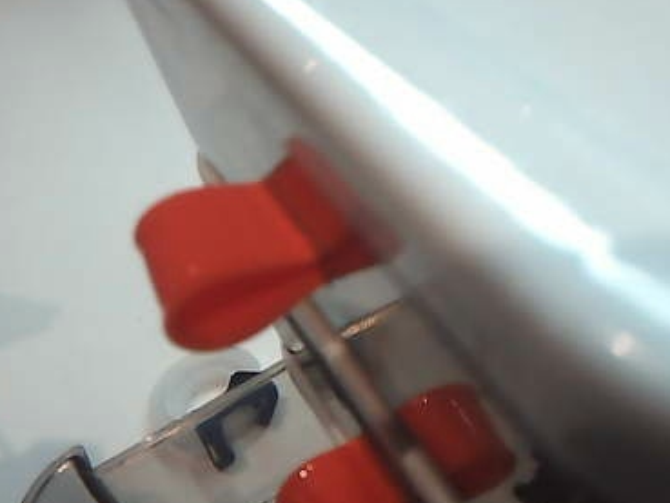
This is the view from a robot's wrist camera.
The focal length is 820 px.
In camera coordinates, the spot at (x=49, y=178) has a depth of 52.3 centimetres.
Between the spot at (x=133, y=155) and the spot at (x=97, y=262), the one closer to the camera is the spot at (x=97, y=262).
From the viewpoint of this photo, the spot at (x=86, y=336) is 41.2 centimetres away.
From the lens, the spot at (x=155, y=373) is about 38.3 centimetres away.
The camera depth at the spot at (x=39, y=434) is 37.3 centimetres.
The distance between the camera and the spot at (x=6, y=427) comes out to 38.1 centimetres.
